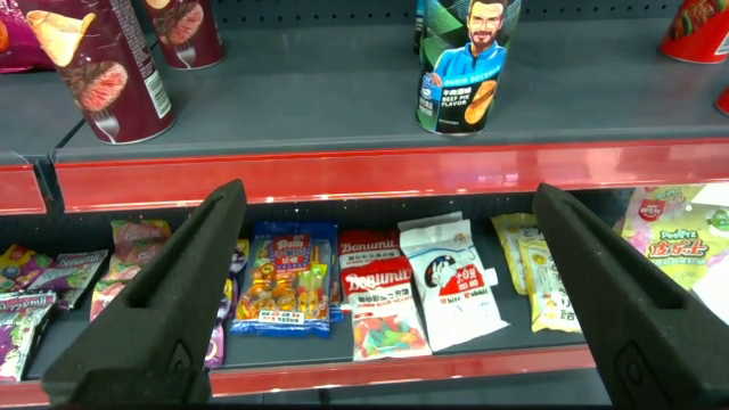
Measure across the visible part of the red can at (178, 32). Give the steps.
Actual span ≈ 6.0 cm
Edges: (158, 38), (214, 22)
Span in pixels = √((214 - 158)² + (38 - 22)²) = 58 px
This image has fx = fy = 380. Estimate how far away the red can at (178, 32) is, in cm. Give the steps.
Distance = focal length × actual span / span in pixels = 380 × 6.0 / 58 = 39.3 cm
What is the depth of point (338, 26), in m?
0.514
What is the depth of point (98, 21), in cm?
25.5
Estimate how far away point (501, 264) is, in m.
0.715
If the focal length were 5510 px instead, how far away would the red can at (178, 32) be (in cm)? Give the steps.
Distance = focal length × actual span / span in pixels = 5510 × 6.0 / 58 = 570.0 cm
